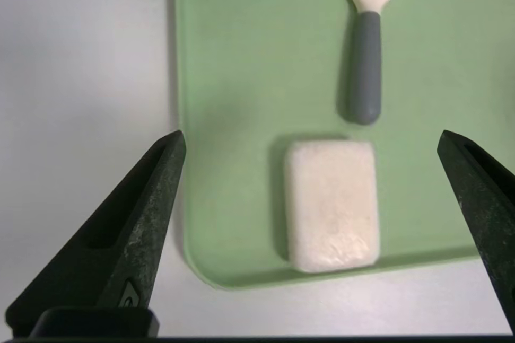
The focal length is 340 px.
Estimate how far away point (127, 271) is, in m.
0.073
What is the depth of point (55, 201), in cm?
21.7
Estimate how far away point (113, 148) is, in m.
0.227
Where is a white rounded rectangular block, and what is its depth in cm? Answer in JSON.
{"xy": [330, 177], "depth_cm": 22.9}
